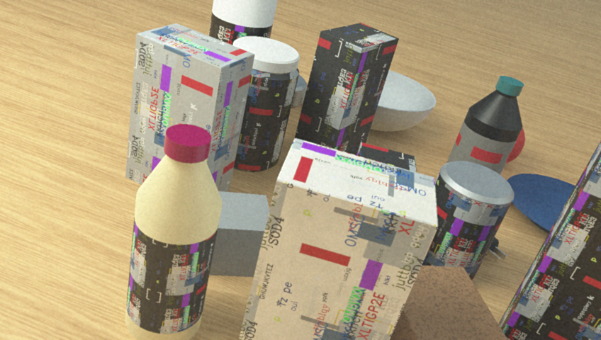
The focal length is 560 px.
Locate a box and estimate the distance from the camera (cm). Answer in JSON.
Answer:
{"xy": [186, 94], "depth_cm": 53.4}

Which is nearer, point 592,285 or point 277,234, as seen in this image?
point 277,234

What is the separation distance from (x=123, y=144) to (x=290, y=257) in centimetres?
37.4

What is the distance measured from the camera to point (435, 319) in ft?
1.432

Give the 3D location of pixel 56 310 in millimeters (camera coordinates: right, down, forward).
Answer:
(-191, 110, 441)

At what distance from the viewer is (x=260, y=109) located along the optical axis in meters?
0.631

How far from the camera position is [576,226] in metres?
0.420

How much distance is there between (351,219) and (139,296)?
175 millimetres

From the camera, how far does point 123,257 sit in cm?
50.8

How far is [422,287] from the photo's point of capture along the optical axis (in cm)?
46.6

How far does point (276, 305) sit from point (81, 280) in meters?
0.186

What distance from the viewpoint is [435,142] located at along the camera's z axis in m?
0.873

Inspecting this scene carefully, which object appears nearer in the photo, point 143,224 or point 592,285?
point 143,224

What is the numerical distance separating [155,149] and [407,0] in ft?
4.408

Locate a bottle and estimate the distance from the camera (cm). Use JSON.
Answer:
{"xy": [173, 239], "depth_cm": 38.1}

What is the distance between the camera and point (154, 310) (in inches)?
16.29

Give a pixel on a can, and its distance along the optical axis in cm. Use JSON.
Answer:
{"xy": [467, 214], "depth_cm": 53.1}

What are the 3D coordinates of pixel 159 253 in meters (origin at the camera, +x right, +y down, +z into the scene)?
(-0.097, 0.057, 0.387)

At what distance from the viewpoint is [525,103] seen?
3.714 ft
